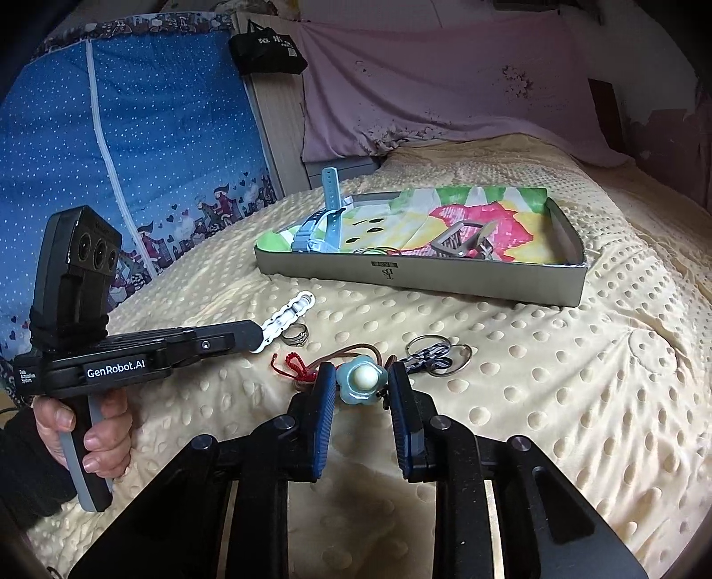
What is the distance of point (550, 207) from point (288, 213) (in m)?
0.47

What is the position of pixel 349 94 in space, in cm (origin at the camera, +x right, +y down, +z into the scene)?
(-4.6, -117.8, 124.4)

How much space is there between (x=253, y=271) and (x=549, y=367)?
317 mm

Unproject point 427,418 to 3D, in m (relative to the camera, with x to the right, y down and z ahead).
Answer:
(0.023, 0.039, 0.082)

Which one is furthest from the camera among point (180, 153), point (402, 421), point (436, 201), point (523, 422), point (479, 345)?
point (180, 153)

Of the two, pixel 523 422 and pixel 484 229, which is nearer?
pixel 523 422

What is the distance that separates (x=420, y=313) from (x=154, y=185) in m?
0.99

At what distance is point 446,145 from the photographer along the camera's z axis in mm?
1037

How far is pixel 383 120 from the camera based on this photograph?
1.20 metres

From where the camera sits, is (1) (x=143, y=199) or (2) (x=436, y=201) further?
(1) (x=143, y=199)

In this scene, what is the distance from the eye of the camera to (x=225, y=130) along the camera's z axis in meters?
0.89

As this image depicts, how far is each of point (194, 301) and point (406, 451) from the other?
0.32 m

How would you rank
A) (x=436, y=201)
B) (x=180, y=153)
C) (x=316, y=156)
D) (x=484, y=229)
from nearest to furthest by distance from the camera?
(x=484, y=229) < (x=436, y=201) < (x=180, y=153) < (x=316, y=156)

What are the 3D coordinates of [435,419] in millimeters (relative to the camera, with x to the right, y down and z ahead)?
(24, 37, 78)

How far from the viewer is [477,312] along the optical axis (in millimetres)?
194

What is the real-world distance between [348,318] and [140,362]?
14.8 cm

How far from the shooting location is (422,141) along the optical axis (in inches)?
43.38

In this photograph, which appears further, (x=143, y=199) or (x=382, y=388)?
(x=143, y=199)

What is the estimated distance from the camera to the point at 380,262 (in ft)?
0.72

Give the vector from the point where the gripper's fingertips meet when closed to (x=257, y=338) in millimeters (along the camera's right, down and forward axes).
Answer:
(-66, -12, 38)

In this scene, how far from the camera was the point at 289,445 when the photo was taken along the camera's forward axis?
71 millimetres

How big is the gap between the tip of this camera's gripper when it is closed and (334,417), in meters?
0.03

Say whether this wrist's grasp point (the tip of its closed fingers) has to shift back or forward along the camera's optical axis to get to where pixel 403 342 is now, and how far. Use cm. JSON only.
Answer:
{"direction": "forward", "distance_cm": 5.4}

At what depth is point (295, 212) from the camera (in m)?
0.53

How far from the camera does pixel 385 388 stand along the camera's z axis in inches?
4.71

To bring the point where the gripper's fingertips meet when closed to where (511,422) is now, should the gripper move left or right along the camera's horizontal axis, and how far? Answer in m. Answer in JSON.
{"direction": "right", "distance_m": 0.071}

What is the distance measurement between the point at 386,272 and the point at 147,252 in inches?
34.81
